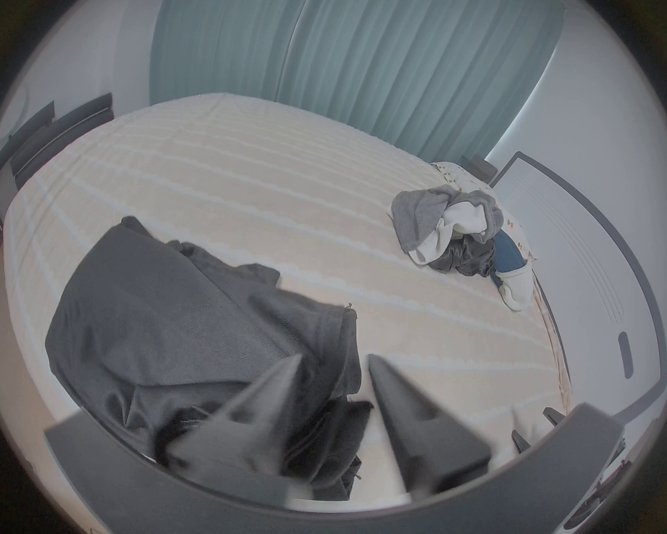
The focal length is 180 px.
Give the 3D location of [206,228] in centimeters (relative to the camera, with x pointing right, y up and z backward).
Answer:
(-15.7, 4.8, -19.5)

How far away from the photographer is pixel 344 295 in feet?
0.677

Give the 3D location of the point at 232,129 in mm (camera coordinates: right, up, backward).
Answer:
(-288, 394, -399)

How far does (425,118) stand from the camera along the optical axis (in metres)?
0.992

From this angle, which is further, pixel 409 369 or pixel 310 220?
pixel 310 220

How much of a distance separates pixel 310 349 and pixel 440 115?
1.634m

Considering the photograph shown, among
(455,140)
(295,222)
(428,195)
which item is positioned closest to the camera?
(295,222)

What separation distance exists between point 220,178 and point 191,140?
8.76 inches

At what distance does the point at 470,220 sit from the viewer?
9.99 inches

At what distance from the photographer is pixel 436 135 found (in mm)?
1071

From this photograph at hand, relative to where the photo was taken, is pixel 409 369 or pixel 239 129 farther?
pixel 239 129

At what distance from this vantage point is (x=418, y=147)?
1.180 metres

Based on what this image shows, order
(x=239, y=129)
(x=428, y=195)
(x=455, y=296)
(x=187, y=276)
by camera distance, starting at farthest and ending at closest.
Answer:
(x=239, y=129)
(x=428, y=195)
(x=455, y=296)
(x=187, y=276)

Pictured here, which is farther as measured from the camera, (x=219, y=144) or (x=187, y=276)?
(x=219, y=144)

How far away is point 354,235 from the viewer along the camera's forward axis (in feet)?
0.908

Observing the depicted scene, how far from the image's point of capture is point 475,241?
282mm

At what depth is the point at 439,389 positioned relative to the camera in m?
0.170

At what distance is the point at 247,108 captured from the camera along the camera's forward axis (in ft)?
1.998

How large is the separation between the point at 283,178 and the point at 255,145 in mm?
176

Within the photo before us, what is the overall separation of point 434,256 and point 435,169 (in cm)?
94.6

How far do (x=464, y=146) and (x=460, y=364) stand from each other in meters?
1.668

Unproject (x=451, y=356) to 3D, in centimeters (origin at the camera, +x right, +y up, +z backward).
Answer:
(16.1, -12.2, -20.3)

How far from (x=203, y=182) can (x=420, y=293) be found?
386mm
